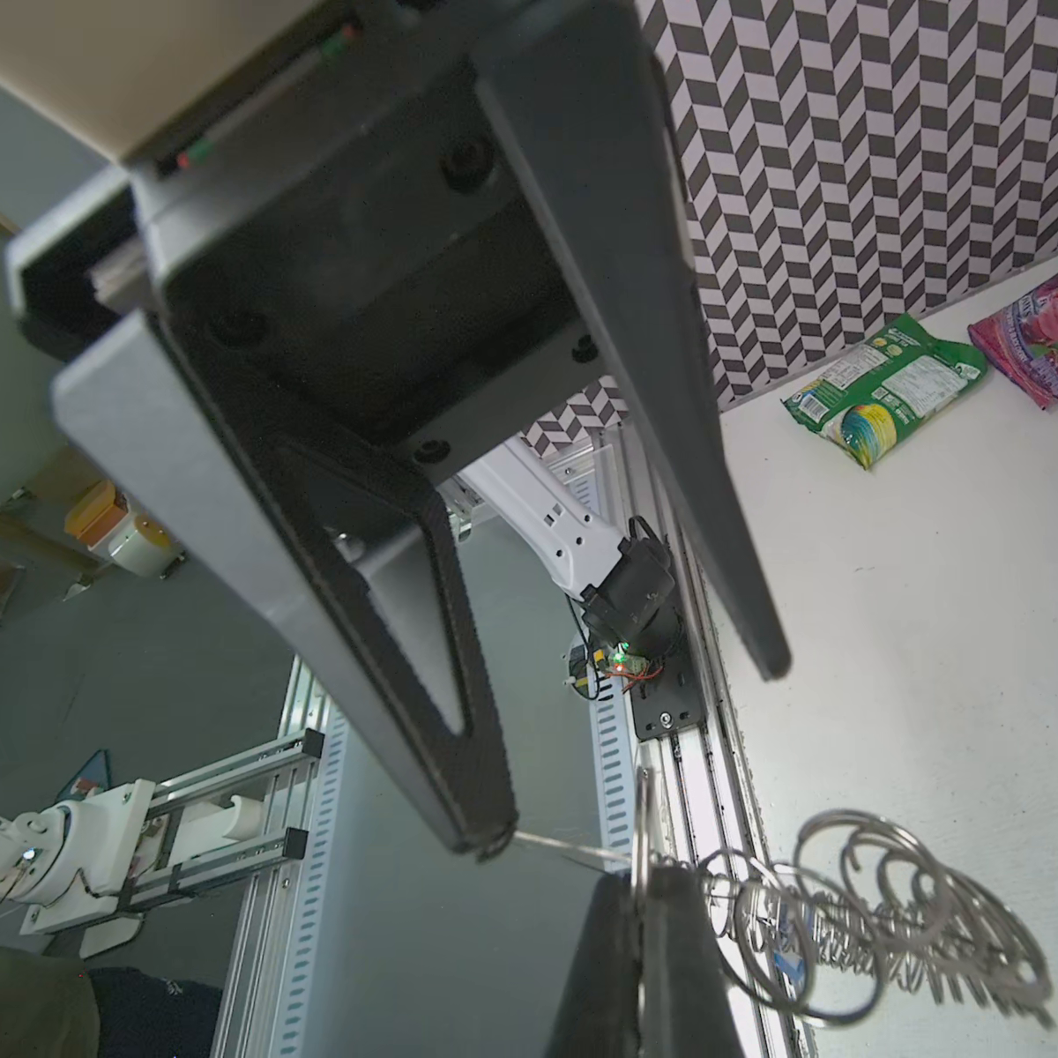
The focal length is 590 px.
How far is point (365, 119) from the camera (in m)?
0.076
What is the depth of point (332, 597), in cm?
7.9
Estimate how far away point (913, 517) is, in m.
0.547
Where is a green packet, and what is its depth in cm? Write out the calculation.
Position in the image: (906, 372)
Endpoints: (824, 435), (945, 340)
Span in the image = sqrt((945 - 824)^2 + (435 - 340)^2) = 154 px
True span: about 15.4 cm
Depth = focal length * true span / span in the image = 590 * 15.4 / 154 = 59.0 cm
